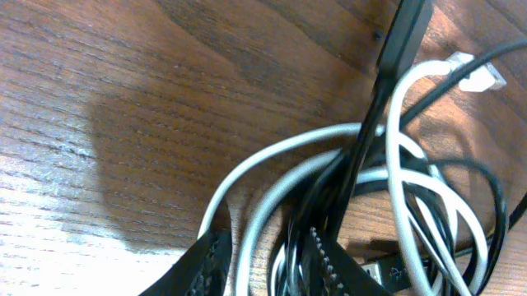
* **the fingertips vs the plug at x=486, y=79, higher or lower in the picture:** Lower
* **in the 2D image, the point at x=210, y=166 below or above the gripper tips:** Above
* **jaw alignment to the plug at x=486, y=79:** Right 9.8 cm; up 4.8 cm
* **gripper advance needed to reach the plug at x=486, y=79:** 4.8 cm
